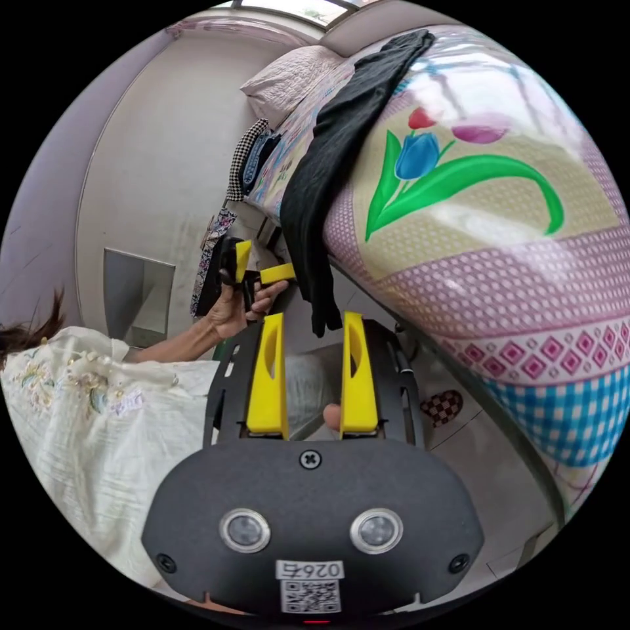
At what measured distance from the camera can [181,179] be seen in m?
1.089

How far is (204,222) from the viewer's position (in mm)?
1459

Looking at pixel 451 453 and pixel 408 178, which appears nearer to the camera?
pixel 408 178

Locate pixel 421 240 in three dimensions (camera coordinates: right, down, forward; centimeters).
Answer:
(5.5, -4.1, 8.1)

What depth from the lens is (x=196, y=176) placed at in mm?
1137

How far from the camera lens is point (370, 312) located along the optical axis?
0.940 meters

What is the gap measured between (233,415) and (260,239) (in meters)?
2.002

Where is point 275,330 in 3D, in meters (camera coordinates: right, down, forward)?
(-0.022, 0.006, 0.104)

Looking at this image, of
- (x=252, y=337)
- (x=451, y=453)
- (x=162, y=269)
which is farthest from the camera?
(x=162, y=269)

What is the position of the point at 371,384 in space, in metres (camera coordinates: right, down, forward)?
(0.024, 0.027, 0.074)

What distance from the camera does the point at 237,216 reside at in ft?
5.135

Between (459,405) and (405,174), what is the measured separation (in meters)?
0.741

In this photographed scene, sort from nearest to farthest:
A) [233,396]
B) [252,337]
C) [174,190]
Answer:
[233,396]
[252,337]
[174,190]

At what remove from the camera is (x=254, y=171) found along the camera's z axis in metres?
0.639

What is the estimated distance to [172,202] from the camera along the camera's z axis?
46.77 inches

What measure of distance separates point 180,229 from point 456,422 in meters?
2.394

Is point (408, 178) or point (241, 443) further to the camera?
point (408, 178)

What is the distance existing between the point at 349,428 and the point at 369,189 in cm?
15.3

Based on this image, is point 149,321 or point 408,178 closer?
point 408,178

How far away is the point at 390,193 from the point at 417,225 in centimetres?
3.8

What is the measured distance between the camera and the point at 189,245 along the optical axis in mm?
1542

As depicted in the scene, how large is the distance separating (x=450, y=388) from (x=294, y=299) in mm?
1215

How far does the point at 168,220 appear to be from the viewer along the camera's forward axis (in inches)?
50.27
